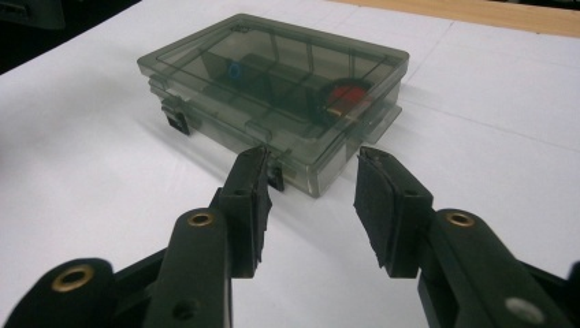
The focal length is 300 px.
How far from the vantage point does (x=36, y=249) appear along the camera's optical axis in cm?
22.9

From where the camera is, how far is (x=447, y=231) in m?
0.06

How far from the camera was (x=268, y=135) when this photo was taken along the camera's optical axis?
189 mm

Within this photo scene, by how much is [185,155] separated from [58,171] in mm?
128

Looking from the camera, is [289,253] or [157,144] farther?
[157,144]

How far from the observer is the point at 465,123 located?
9.37 inches

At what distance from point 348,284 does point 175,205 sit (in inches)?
5.61

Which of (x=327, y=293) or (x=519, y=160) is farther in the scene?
(x=519, y=160)

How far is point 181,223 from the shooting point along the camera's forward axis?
73 millimetres

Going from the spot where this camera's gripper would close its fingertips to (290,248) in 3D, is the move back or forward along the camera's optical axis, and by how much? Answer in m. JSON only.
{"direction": "forward", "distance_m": 0.084}

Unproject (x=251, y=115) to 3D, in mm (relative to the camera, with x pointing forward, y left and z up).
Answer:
(197, 25, 33)

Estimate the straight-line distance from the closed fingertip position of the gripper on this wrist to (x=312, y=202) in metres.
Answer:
0.10

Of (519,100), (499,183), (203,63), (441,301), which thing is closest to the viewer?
(441,301)

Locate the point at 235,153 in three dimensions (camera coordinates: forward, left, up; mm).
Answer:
(258, 46, 10)

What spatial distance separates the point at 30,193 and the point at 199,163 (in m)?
0.16

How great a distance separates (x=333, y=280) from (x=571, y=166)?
17.9cm

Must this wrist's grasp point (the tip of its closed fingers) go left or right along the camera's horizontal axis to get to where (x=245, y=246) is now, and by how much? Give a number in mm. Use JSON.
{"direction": "left", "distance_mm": 20}

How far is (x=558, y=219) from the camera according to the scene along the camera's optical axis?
17.9 centimetres

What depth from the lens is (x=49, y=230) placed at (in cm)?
23.9

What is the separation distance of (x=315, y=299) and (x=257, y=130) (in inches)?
4.33

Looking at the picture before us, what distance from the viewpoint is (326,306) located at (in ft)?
0.56

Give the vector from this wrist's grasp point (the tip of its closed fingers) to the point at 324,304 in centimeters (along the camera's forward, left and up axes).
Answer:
(5.9, -1.2, -7.3)

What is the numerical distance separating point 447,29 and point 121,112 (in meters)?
0.37

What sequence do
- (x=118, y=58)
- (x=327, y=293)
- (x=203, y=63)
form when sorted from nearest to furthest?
(x=327, y=293), (x=203, y=63), (x=118, y=58)

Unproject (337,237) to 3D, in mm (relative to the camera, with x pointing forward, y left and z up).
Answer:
(196, -32, -48)

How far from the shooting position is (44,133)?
0.32m

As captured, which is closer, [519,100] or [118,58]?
[519,100]
